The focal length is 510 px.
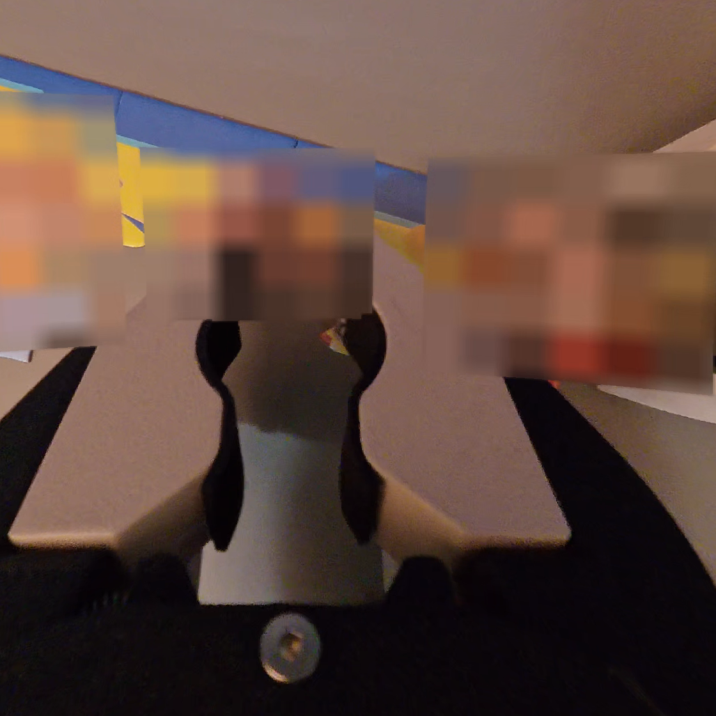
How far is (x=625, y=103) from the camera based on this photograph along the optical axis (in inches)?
6.01

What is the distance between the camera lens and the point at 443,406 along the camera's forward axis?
0.086 metres

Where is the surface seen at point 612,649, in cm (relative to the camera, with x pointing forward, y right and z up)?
(6.1, 2.5, -2.9)

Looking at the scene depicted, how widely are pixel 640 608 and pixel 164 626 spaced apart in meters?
0.052

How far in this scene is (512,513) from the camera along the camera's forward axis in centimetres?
7.3

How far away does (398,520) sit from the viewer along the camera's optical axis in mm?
73

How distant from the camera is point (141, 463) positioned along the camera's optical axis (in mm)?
72

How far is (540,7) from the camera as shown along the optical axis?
0.149 meters

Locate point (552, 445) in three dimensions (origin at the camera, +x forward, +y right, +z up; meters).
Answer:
(0.082, 0.028, -0.012)

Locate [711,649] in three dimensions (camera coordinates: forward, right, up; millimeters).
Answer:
(63, 36, -29)

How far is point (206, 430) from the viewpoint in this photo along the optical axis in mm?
77

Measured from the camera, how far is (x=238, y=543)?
0.153 meters

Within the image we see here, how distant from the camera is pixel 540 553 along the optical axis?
0.069m
